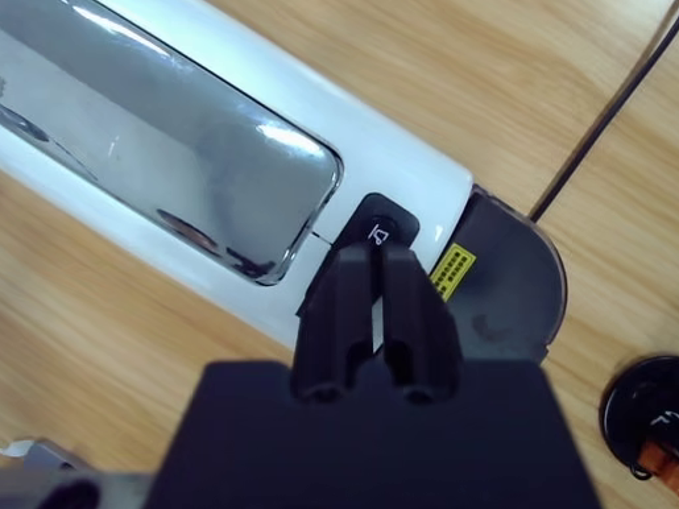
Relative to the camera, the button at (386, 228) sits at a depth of 127 millimetres.
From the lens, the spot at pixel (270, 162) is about 130 millimetres away.
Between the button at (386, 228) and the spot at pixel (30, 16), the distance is 135 millimetres.
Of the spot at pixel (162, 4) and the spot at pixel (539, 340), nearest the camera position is the spot at pixel (162, 4).
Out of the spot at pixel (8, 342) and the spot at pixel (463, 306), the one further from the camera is the spot at pixel (8, 342).
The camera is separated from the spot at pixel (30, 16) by 134 millimetres.
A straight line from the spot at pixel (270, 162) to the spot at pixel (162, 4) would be 65 millimetres long.
